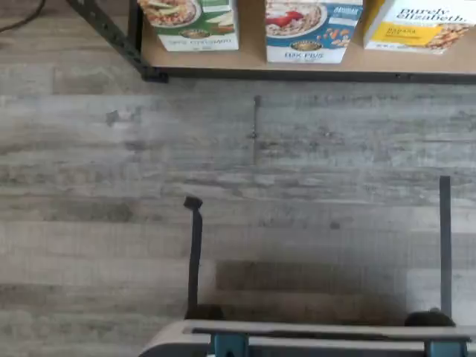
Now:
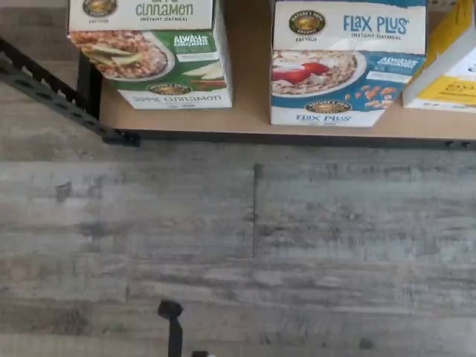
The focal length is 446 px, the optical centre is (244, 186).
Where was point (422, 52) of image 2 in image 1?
[361, 3]
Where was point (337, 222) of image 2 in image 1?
[316, 139]
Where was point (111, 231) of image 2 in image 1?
[148, 147]
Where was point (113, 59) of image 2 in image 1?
[160, 11]
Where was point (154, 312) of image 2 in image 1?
[181, 205]
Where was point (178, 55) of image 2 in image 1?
[204, 7]
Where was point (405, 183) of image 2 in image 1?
[367, 109]
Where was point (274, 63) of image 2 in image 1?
[267, 11]
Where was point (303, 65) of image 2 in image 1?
[286, 13]
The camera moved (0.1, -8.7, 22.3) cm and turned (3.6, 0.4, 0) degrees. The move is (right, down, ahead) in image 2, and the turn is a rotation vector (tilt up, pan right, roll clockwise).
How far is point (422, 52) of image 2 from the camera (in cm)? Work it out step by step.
In image 1: (361, 3)
Lens distortion: small
Corrected for the turn = (361, 3) rotated by (-3.6, -0.4, 0) degrees = (355, 35)
Shift in x = 355 - 422 = -67 px
Pixels from centre = 355 - 244 = 111 px
Depth = (focal length * move right - pixels from centre * move ahead) / shift = (446 * 0.1 - 111 * 22.3) / (-67) = (44.6 - 2475.3) / (-67) = -2430.7 / (-67) = 36.3 cm
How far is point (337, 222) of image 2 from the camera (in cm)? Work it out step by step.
In image 1: (316, 139)
Lens distortion: small
Corrected for the turn = (316, 139) rotated by (-3.6, -0.4, 0) degrees = (312, 167)
Shift in y = 167 - 222 = -55 px
Pixels from centre = 167 - 186 = -19 px
Depth = (focal length * move down - pixels from centre * move ahead) / shift = (446 * (-8.7) - (-19) * 22.3) / (-55) = (-3880.2 - (-423.7)) / (-55) = -3456.5 / (-55) = 62.8 cm
